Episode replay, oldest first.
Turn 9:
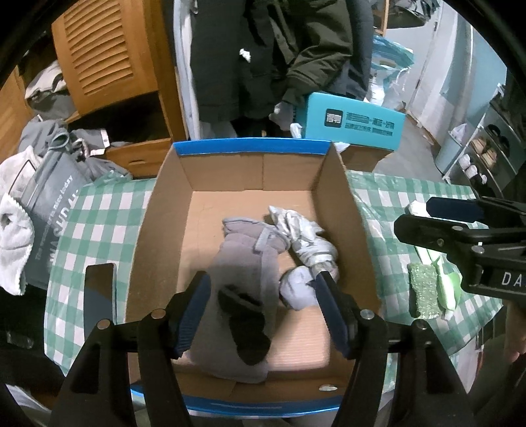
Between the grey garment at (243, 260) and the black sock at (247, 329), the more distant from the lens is the grey garment.
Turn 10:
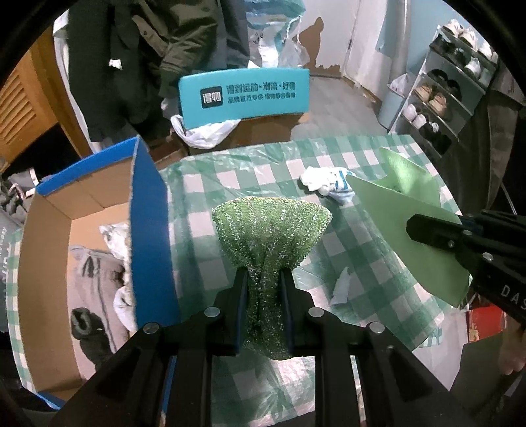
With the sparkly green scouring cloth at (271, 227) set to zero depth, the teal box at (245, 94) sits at 29.9 cm.
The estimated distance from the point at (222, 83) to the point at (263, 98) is 11.2 cm.
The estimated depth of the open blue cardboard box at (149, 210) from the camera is 19.1 cm.
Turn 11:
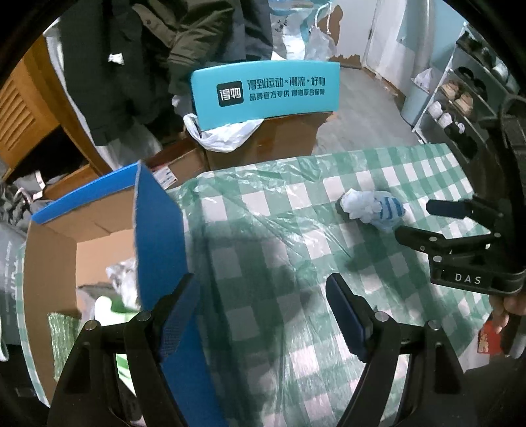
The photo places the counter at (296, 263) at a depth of 23.5 cm.
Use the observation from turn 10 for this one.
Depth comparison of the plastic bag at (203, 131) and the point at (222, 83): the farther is the plastic bag at (203, 131).
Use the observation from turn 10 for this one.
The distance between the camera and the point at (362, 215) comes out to 30.9 cm.
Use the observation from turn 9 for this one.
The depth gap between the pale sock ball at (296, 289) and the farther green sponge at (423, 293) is 3.6 cm.
